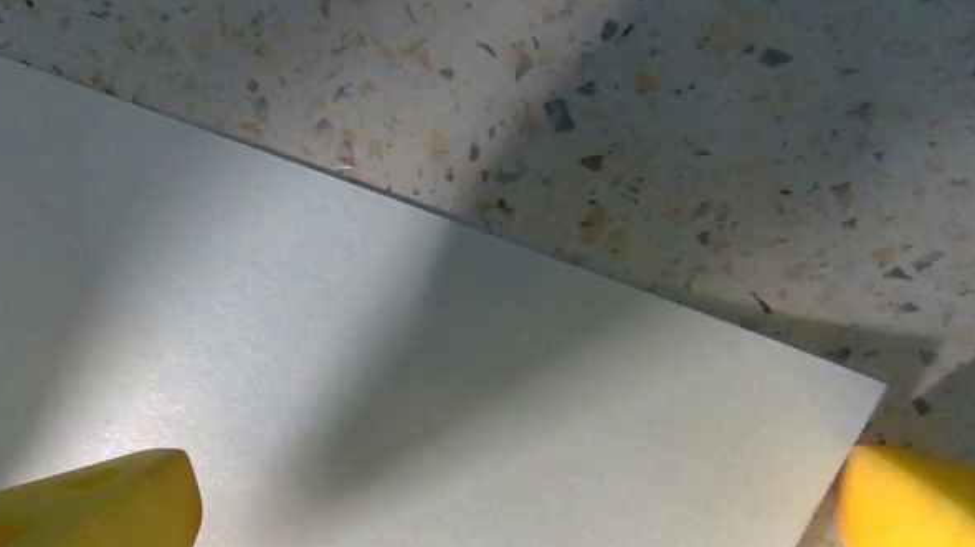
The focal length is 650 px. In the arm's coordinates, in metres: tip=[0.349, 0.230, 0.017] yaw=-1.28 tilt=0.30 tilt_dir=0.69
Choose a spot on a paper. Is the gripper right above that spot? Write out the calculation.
Paper: at (445, 428)
Where the gripper would land: (519, 457)
Error right in the picture ≈ -0.011 m
Error up in the picture ≈ 0.004 m
Picture right, in the arm's axes = (cos(yaw), sin(yaw)) = (cos(-1.28), sin(-1.28)) = (0.287, -0.958)
Picture up, in the arm's axes = (-sin(yaw), cos(yaw)) = (0.958, 0.287)
Move = error right × picture right + error up × picture up = -0.011 × (0.287, -0.958) + 0.004 × (0.958, 0.287) = (0.001, 0.012) m
Target = tip + move = (0.349, 0.230) + (0.001, 0.012) = (0.350, 0.242) m
Length of the move = √(0.001² + 0.012²) = 0.012 m
Lined up (within 0.02 m)? 0.012 < 0.02, so yes
